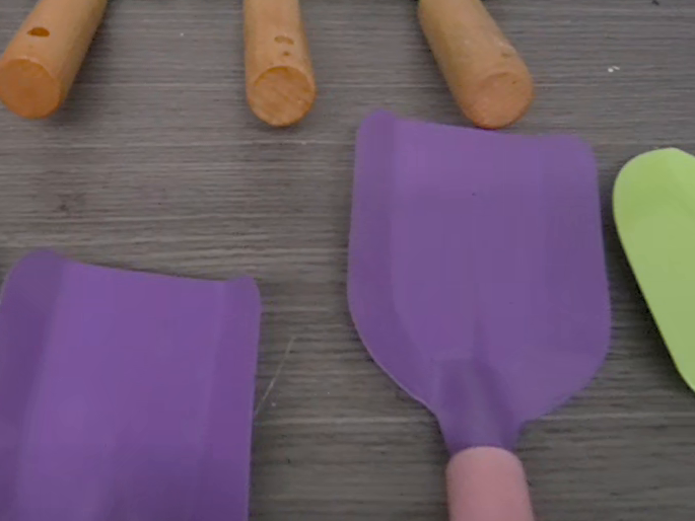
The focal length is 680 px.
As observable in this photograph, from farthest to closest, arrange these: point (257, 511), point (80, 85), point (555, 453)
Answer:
1. point (80, 85)
2. point (555, 453)
3. point (257, 511)

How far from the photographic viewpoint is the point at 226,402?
0.164 meters

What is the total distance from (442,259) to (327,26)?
132 millimetres

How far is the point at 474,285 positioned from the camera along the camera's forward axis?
0.198 m

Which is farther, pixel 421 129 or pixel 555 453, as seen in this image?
pixel 421 129

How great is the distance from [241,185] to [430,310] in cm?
7.5

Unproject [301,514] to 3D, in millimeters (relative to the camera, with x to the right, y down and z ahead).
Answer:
(-12, 56, 166)

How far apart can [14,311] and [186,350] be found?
0.151ft

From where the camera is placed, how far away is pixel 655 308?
212mm

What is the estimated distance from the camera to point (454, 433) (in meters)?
0.175

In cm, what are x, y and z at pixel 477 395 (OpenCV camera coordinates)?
(3.0, 3.1, 18.0)

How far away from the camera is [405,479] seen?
0.575 ft

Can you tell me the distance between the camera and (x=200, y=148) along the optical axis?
0.764ft

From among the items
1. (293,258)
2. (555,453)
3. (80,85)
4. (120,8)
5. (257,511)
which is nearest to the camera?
(257,511)

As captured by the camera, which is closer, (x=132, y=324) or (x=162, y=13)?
(x=132, y=324)

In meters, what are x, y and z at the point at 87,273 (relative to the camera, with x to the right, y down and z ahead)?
(-0.072, 0.003, 0.179)

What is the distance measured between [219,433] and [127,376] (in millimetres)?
28

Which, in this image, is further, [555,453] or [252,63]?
[252,63]

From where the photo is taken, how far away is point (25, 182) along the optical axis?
212mm

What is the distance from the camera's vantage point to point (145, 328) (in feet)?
0.569

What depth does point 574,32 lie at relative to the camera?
313 mm

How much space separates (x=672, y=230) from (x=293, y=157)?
12.3 cm

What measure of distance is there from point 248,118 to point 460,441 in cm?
13.2
